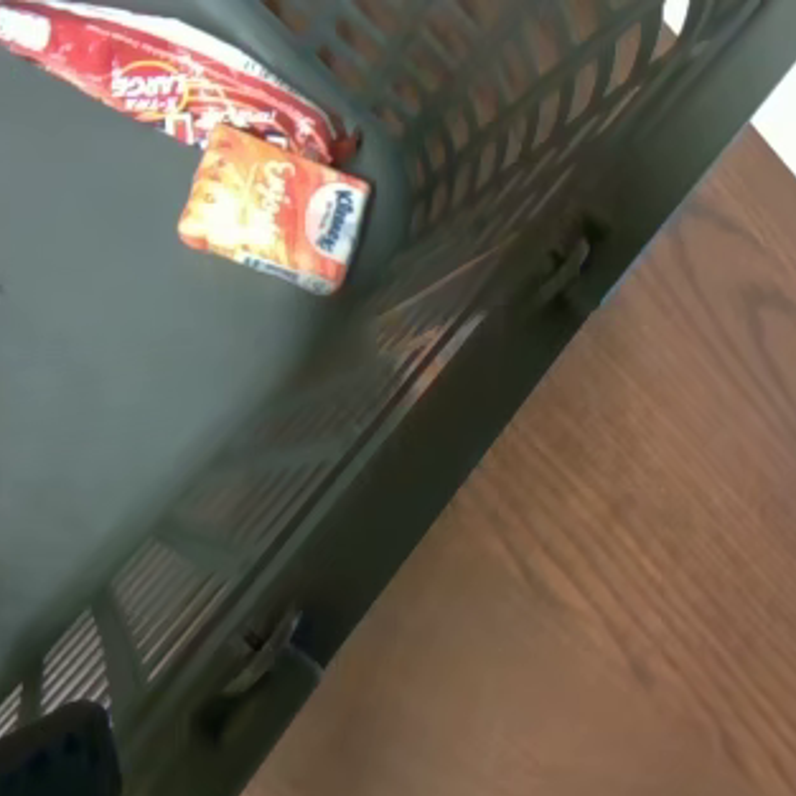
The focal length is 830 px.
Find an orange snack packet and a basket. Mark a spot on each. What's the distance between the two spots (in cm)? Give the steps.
Orange snack packet: pixel (275, 207), depth ≈ 36.5 cm
Basket: pixel (77, 461), depth ≈ 35.5 cm
Difference across the image ≈ 14.0 cm
Depth difference = 36.5 - 35.5 = 1.0 cm
Straight-line distance = √(difference across the image² + depth difference²) = √(14.0² + 1.0²) = 14.0 cm
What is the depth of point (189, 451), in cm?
37.3
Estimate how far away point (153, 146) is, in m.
0.375
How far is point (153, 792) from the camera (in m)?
0.133
